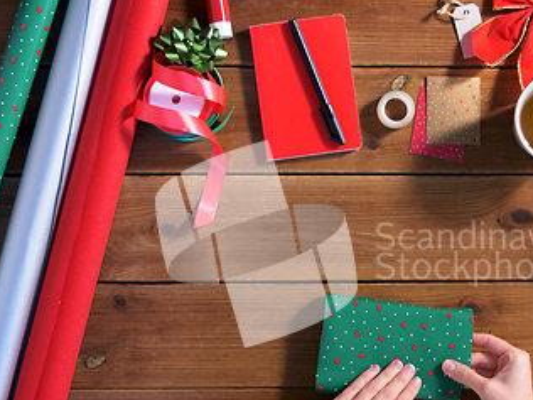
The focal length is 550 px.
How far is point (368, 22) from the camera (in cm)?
57.7
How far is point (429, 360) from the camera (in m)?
0.553
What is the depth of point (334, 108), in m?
0.569
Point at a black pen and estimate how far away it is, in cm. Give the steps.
Pixel: (317, 86)
Opposite edges: (292, 21), (339, 144)
Size in pixels = sqrt((339 - 292)^2 + (144 - 21)^2) = 132 px
Real size: about 13.3 cm
Distance from the camera = focal length * real size / size in pixels = 550 * 13.3 / 132 = 55.4 cm
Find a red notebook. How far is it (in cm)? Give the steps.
Pixel: (299, 90)
Opposite edges: (299, 21), (311, 154)
Size in pixels = sqrt((311 - 299)^2 + (154 - 21)^2) = 134 px
Real size: about 13.8 cm
Distance from the camera = focal length * real size / size in pixels = 550 * 13.8 / 134 = 56.6 cm
